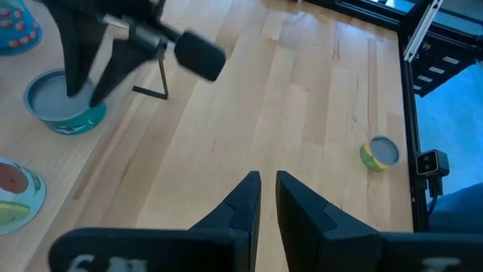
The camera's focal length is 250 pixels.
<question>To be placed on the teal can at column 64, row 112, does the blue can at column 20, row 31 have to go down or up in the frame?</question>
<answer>down</answer>
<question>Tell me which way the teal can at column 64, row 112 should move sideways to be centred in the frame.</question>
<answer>right</answer>
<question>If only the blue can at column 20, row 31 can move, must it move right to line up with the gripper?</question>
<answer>yep</answer>
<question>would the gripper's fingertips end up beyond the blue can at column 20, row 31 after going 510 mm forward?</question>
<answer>yep</answer>
